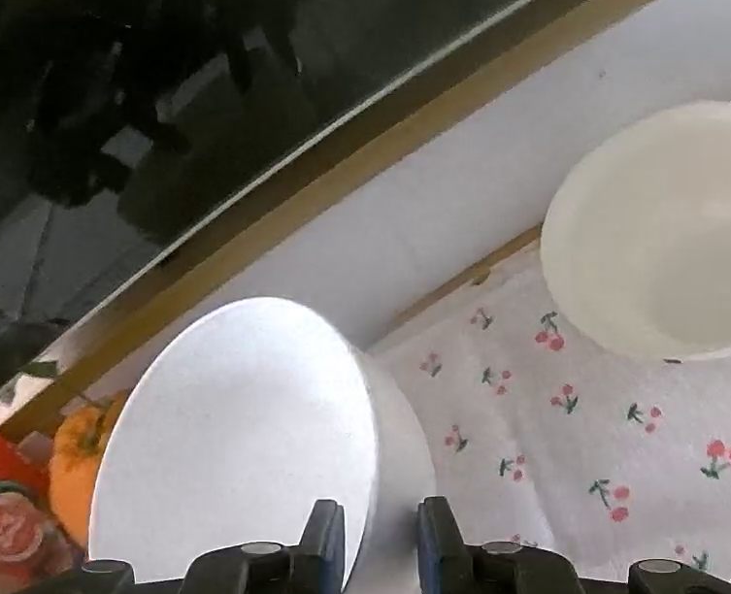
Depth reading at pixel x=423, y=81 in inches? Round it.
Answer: 12 in
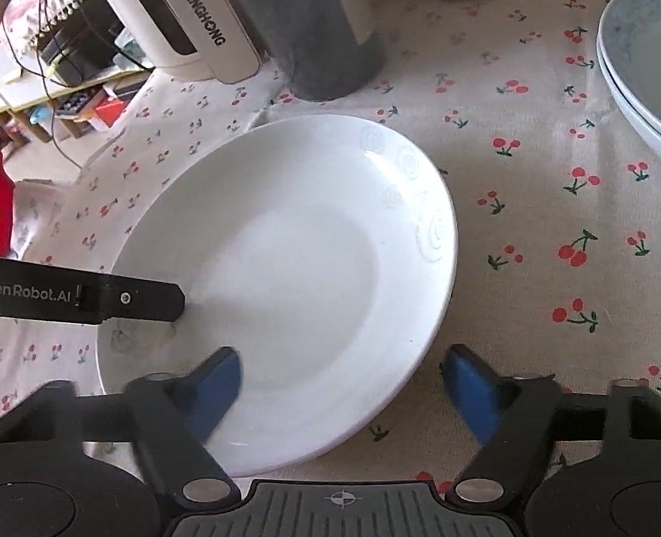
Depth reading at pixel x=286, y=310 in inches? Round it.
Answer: 8 in
